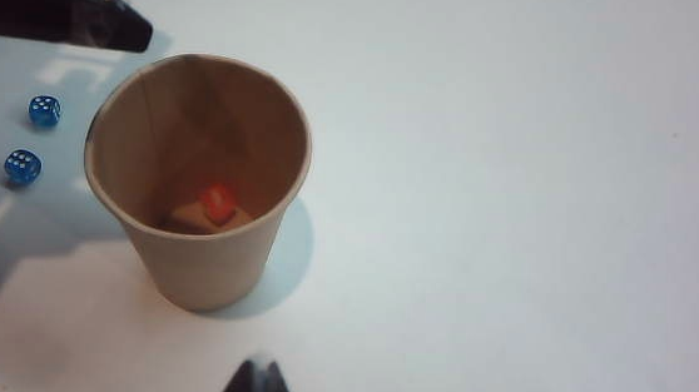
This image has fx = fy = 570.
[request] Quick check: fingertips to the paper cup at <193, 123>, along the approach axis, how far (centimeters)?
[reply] Looks like 14.3 cm.
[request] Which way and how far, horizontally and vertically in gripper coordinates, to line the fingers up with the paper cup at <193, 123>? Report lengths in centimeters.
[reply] You'd move 4.4 cm left and 3.6 cm down.
